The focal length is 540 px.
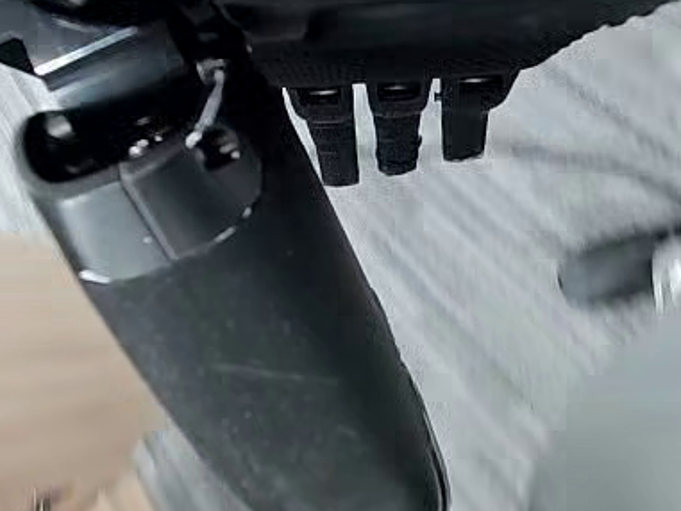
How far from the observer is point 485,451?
613 millimetres

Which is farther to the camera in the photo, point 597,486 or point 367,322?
point 597,486

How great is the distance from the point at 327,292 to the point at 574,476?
6.09 inches

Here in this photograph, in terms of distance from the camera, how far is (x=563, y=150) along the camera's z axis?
1.991 feet

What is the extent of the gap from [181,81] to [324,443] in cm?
5.8

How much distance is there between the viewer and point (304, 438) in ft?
0.279

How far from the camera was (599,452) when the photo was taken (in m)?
0.189

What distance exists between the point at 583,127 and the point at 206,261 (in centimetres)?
62.2

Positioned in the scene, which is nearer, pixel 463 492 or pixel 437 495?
pixel 437 495

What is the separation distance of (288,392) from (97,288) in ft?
0.100

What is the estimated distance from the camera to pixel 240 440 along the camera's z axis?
83mm

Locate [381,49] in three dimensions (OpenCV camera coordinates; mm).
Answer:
(5, -25, 65)

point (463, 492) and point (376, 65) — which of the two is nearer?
point (376, 65)

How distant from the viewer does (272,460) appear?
0.280 feet

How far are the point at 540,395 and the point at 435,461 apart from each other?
0.528 m

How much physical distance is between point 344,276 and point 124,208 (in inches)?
1.37

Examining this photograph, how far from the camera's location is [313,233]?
3.06 inches

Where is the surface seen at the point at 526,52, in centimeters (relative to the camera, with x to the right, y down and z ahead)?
(2.3, -2.5, 6.6)

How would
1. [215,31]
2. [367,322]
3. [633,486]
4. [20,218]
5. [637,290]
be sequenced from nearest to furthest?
[215,31] → [367,322] → [633,486] → [637,290] → [20,218]

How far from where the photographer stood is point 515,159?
63.0 centimetres

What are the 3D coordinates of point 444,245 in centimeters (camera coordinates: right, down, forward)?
(12.6, -1.3, 65.8)

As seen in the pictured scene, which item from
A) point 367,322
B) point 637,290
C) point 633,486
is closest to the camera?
point 367,322

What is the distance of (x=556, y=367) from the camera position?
1.915 feet
